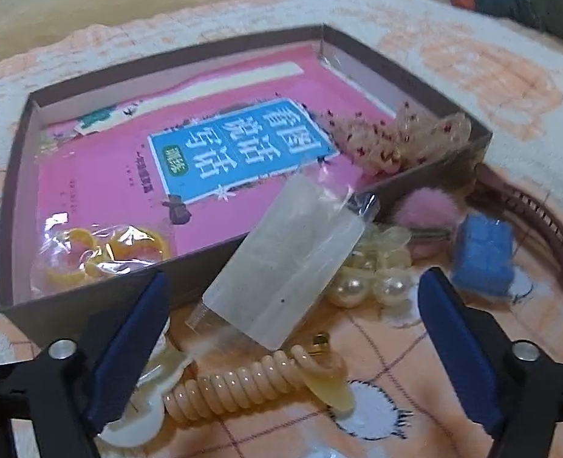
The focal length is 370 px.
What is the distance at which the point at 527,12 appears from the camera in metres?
0.507

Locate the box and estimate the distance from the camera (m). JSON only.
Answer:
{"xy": [14, 218], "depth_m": 0.180}

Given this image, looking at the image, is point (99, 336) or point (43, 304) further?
point (43, 304)

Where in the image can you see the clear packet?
[287, 263]

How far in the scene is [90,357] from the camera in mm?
72

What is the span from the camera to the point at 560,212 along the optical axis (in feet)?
0.688

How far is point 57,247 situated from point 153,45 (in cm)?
30.9

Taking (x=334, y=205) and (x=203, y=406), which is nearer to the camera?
(x=203, y=406)

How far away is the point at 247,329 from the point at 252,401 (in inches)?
1.24

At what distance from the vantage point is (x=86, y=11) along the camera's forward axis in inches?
22.30

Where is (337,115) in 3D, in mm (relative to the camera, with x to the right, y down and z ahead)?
(46, -91, 290)

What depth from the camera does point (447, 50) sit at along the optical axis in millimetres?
391

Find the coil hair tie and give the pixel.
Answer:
(245, 379)

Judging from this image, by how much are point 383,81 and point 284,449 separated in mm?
287

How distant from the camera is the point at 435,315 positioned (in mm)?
99

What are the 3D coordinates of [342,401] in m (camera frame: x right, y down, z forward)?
(0.024, 0.069, 0.137)

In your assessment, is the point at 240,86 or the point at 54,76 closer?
the point at 240,86

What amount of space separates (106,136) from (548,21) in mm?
751

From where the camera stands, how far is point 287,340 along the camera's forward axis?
163 millimetres

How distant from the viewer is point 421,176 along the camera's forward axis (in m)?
0.196
